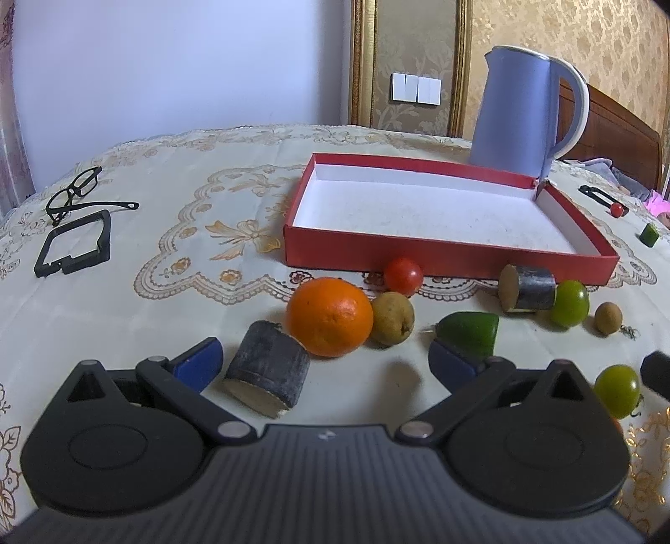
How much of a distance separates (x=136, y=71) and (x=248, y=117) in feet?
1.388

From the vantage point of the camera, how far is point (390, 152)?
496 millimetres

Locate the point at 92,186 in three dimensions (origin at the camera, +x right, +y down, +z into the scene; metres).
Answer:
(-0.382, -0.129, 0.391)

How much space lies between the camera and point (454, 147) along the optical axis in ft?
1.890

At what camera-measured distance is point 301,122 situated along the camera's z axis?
3.073ft

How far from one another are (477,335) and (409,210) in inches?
7.44

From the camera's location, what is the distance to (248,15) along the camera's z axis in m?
0.700

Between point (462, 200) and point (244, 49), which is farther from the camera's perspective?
point (244, 49)

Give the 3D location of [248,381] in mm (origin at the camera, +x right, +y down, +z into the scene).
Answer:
(-31, 47, 117)

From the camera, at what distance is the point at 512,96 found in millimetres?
372

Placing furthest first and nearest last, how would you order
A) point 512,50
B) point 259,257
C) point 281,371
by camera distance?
point 512,50 > point 259,257 > point 281,371

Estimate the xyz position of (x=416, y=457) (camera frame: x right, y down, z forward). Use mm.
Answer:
(18, 38, 51)

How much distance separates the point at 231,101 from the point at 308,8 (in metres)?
0.391

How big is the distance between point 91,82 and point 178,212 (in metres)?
0.898

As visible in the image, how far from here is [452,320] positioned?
0.538 feet

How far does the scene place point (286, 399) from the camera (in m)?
0.119

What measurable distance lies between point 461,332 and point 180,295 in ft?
0.597

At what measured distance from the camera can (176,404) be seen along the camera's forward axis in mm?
67

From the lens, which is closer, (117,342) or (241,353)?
(241,353)

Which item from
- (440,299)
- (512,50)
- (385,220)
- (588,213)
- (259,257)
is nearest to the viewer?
(440,299)

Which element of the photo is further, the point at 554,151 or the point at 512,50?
the point at 554,151

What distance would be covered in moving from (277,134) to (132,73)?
2.087ft

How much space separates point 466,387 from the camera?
0.247 ft
